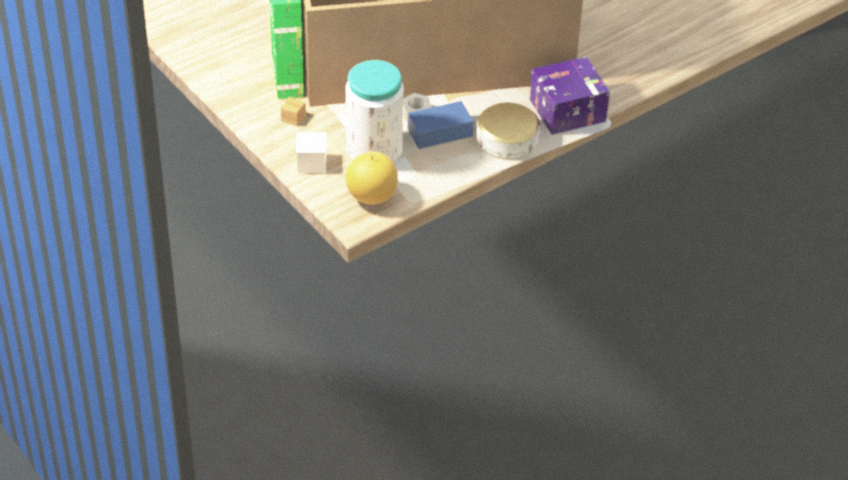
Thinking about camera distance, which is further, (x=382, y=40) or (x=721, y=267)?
(x=721, y=267)

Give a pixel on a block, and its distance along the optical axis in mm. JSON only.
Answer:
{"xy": [293, 111], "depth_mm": 2527}

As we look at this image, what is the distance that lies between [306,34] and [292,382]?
97.9cm

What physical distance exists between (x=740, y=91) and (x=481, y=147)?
60.01 inches

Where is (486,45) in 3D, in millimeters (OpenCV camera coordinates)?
(87, -269, 2547)

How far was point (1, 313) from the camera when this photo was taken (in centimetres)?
288.4

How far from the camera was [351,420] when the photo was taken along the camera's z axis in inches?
128.01

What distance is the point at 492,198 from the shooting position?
365.8 cm

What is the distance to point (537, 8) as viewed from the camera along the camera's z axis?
8.251ft

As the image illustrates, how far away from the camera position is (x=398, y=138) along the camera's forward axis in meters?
2.468

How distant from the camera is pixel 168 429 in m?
2.396

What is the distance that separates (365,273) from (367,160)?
1115mm

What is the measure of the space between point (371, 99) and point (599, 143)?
1446 mm

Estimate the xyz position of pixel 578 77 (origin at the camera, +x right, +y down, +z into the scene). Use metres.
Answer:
(0.214, -0.225, 2.542)

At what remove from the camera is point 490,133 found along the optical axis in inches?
98.02

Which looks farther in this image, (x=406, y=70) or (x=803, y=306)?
(x=803, y=306)

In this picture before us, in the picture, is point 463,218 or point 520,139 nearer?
point 520,139

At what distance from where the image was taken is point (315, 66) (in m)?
2.523
